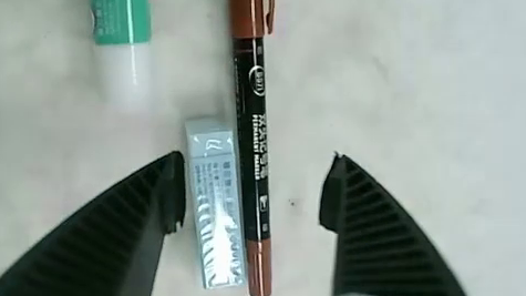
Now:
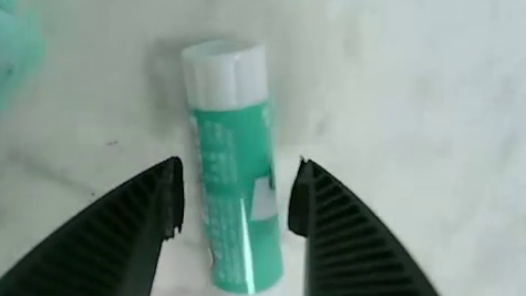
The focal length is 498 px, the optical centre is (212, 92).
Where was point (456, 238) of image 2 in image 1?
[303, 55]
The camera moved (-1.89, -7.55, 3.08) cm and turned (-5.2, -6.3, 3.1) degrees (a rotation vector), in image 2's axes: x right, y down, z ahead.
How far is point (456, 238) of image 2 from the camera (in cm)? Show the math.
Same point in image 1: (303, 55)
Lens distortion: small
Corrected for the turn = (303, 55) rotated by (5.2, 6.3, -3.1) degrees = (359, 1)
Disparity in y = 1 − 238 = -237 px
Pixels from centre = 1 − 92 = -91 px
Depth = (focal length × move down − pixels from centre × move ahead) ÷ disparity = (498 × (-7.55) − (-91) × 3.08) ÷ (-237) = (-3759.9 − (-280.28)) ÷ (-237) = -3479.62 ÷ (-237) = 14.7 cm
